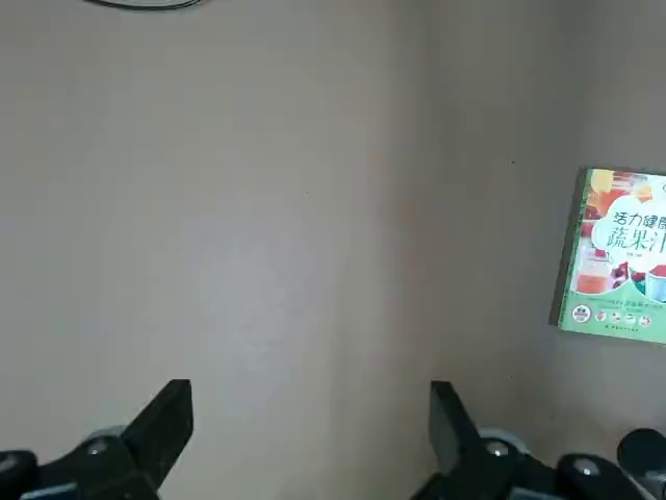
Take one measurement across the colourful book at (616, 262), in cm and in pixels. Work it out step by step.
Real size ≈ 24.6 cm
Edges: (607, 336), (628, 168)
Apparent size = √((628 − 607)² + (336 − 168)²) = 169 px
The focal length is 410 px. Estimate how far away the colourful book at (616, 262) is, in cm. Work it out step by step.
Depth = focal length × real size ÷ apparent size = 410 × 24.6 ÷ 169 = 59.7 cm
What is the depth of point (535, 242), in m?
0.596
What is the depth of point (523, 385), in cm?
62.6
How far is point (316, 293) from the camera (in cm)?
60.9
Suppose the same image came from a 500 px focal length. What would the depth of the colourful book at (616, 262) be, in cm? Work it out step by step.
Depth = focal length × real size ÷ apparent size = 500 × 24.6 ÷ 169 = 72.8 cm
